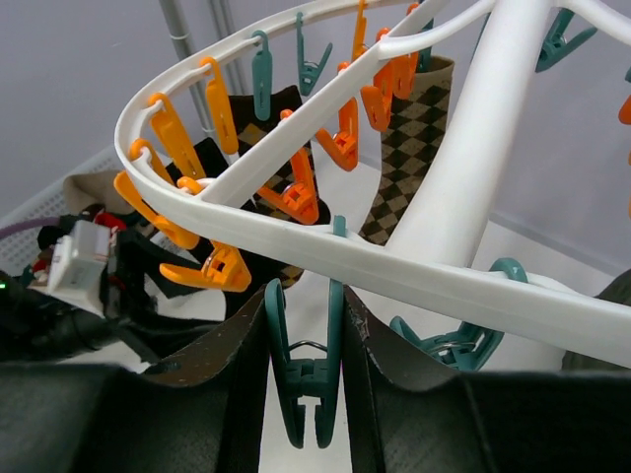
Where in the image do you see a teal clip, and how far from the camera (in centimetres)? Write "N/A" for anything that's not in the picture.
=> (306, 383), 12.5 centimetres
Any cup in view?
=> no
What distance separates pixel (415, 246) from pixel (167, 366)? I need it in centimetres. Number only.
=> 8.9
